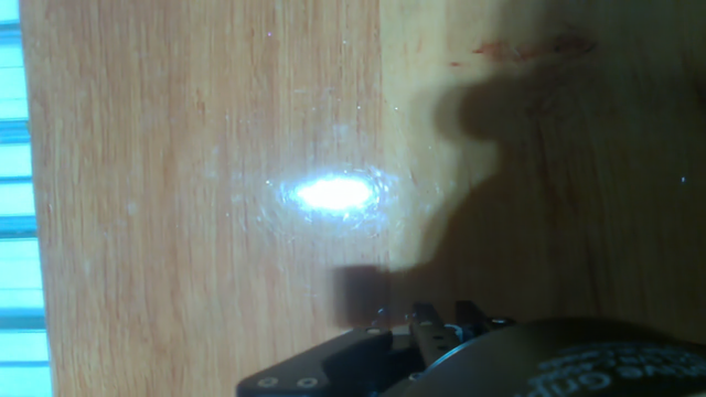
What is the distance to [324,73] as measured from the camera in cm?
22.2

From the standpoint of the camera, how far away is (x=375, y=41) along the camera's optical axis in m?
0.22

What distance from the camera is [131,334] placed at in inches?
9.32

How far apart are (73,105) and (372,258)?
0.15 meters

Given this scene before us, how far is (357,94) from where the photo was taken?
222 millimetres

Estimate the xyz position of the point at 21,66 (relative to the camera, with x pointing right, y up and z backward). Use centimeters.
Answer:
(-15.6, 6.2, -23.1)

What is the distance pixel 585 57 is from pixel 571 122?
0.03 meters

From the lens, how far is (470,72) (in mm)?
219

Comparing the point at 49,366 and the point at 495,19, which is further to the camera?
the point at 49,366

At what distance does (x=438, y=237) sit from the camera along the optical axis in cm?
22.5

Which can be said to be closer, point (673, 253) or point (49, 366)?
point (673, 253)

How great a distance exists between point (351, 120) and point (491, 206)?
7.3 centimetres

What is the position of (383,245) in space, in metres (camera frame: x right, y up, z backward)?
(0.011, -0.020, -0.227)

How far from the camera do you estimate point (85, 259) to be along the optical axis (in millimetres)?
235

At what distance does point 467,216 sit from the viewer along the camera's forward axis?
22.4cm

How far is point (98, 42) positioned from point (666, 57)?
9.84 inches

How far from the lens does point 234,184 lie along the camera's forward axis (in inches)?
8.98

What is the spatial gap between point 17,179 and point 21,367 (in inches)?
3.63

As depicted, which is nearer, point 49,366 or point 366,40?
point 366,40

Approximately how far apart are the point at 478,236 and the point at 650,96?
9.4 cm

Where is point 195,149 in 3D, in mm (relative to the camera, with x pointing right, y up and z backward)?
(-75, 23, -228)
